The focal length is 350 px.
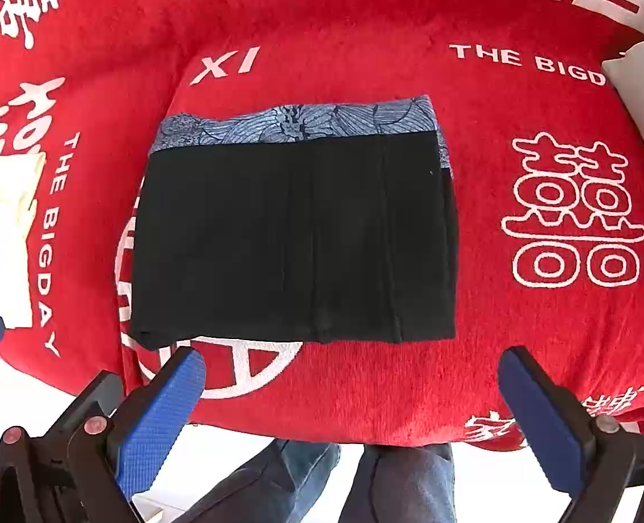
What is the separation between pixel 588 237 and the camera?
0.285 metres

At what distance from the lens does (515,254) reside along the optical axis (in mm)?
297

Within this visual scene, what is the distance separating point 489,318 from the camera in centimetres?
29.7

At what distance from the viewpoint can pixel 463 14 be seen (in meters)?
0.339

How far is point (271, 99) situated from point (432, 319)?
30.5cm

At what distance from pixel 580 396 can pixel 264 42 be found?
57.9cm

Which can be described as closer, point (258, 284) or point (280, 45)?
point (258, 284)

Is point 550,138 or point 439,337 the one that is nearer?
point 439,337

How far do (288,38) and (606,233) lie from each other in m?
0.458

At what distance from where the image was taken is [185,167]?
0.284 m

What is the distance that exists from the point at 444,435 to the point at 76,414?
1.129 ft

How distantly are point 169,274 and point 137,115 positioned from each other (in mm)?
306

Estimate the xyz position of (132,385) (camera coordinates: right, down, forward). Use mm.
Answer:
(-243, 156, 378)

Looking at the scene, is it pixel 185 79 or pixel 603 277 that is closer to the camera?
pixel 603 277

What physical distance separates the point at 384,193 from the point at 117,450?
23.5cm

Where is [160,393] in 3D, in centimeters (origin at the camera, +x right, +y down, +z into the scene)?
(-4.9, 3.9, 9.2)

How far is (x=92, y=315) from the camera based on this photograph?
384 mm

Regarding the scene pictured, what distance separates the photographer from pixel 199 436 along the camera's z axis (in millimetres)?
900

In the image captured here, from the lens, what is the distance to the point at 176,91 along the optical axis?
444 mm

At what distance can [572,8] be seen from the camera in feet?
0.902

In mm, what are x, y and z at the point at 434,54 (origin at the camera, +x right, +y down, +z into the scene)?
(132, -251, 355)
